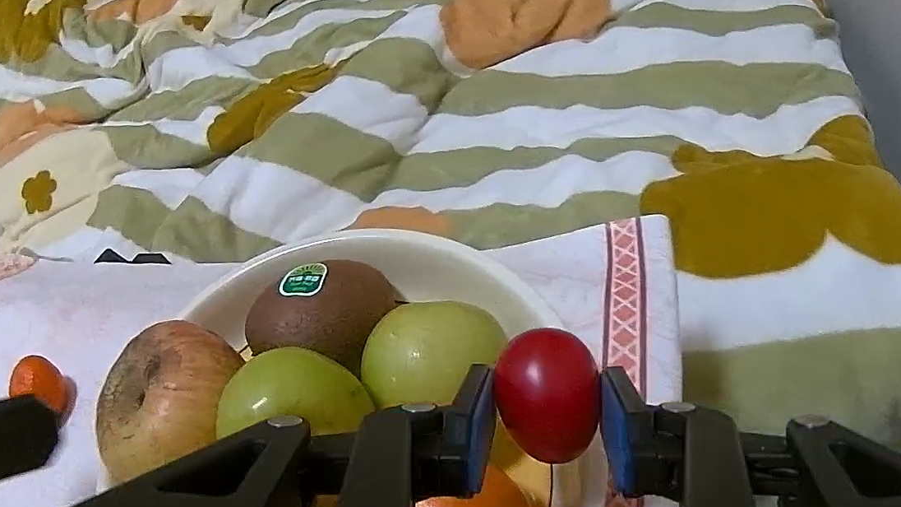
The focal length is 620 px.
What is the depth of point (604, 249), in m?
0.293
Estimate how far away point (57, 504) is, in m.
0.207
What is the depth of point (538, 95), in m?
0.676
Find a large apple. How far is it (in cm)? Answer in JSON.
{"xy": [157, 402], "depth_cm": 17.1}
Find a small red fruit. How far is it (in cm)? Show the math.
Pixel: (545, 376)
Opposite edges: (547, 328), (547, 462)
Size in pixels = 462 - 328 = 134 px
True size ≈ 3.1 cm
Distance from the camera = focal length · true size / size in pixels = 620 · 3.1 / 134 = 14.3 cm
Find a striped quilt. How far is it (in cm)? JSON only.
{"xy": [523, 76], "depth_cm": 70.2}
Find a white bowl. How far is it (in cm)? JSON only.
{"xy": [427, 268], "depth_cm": 24.8}
